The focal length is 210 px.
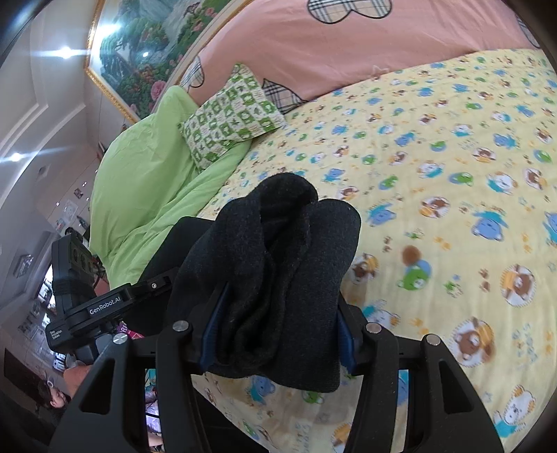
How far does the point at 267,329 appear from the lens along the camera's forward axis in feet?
0.327

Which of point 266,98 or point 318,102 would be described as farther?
point 266,98

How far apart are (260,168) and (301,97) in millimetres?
257

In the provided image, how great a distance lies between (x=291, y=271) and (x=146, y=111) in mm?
1641

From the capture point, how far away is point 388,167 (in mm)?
251

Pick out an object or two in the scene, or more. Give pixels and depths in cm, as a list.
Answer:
- pants [278,264]: 11.6 cm

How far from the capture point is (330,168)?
0.344 metres

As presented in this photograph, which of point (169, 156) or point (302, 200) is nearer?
point (302, 200)

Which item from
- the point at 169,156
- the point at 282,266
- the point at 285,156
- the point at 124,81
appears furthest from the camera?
the point at 124,81

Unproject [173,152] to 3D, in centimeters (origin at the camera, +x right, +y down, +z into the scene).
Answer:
(-38.4, -28.9, 69.5)

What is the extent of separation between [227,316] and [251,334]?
1.5 centimetres

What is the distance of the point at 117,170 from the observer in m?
0.640

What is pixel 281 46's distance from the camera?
1.378 ft

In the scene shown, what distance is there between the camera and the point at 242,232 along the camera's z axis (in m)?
0.113

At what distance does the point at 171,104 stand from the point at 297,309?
87.6 centimetres

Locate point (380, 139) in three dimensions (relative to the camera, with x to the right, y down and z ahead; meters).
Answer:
(0.171, -0.148, 0.300)

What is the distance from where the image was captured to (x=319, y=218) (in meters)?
0.126

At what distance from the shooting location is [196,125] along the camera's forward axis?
637 millimetres
